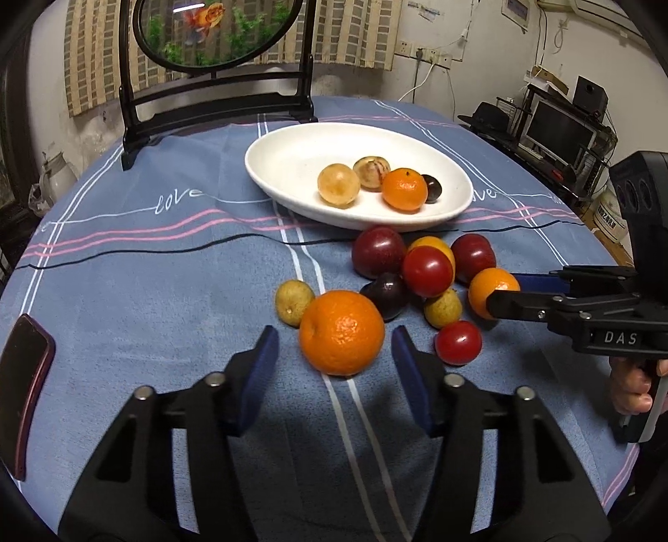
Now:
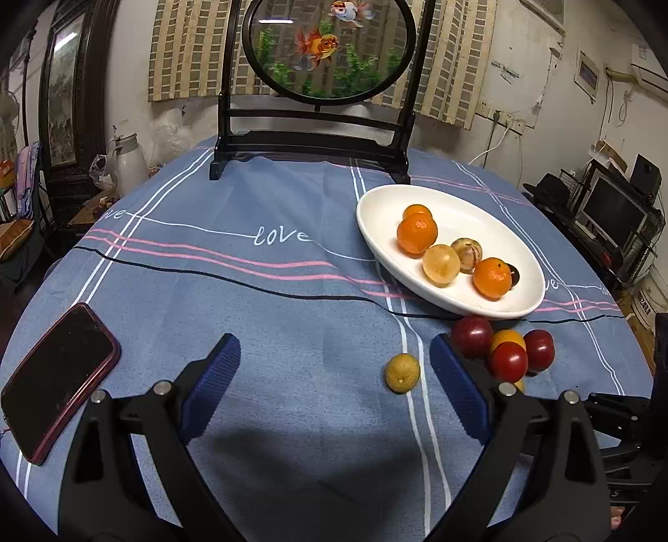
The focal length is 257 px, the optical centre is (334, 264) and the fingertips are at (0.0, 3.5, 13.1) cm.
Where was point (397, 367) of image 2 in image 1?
[281, 296]
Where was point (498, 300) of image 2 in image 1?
[416, 212]
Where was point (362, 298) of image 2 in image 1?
[248, 234]
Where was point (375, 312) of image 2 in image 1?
[263, 244]
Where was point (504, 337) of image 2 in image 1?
[418, 243]
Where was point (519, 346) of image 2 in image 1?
[438, 250]
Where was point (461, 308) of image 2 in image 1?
[363, 221]
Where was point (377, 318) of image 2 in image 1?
[265, 250]
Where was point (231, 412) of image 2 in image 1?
[132, 373]
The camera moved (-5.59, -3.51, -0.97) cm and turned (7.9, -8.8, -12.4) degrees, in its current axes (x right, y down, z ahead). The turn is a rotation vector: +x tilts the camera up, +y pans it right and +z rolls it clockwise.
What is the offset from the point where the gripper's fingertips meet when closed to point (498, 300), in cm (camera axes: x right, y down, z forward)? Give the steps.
Same point in image 1: (416, 212)
Lens distortion: too large to triangulate
Depth by eye ≈ 23.5 cm
Right of the camera ≈ 17.8 cm
Down from the camera ≈ 3.9 cm
From the fingertips = (right, down, depth) - fingertips = (17.8, 3.9, 23.5) - (0.0, 3.5, 13.1) = (17.8, 0.4, 10.4) cm
Between the fingers? no
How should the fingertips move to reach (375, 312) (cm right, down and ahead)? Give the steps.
Same point in image 1: (263, 244)
Lens distortion: small
With the camera's turn undone = (263, 244) rotated by (-7.9, 8.8, 12.4) degrees = (306, 269)
Shift in x = 306 - 375 = -69 px
Pixels from centre = 306 - 334 = -28 px
Depth = (focal length · move right - pixels from centre · move ahead) / shift = (257 · (-5.59) - (-28) · (-0.97)) / (-69) = (-1436.63 - 27.16) / (-69) = -1463.79 / (-69) = 21.2 cm
Right of the camera = (x - centre x) · depth / focal length = (375 - 334) · 21.2 / 257 = 3.4 cm
Down from the camera = (y - centre y) · depth / focal length = (312 - 264) · 21.2 / 257 = 4.0 cm
From the fingertips = (right, down, depth) - fingertips = (3.4, 4.0, 21.2) - (0.0, 3.5, 13.1) = (3.4, 0.5, 8.1) cm
Between the fingers? no
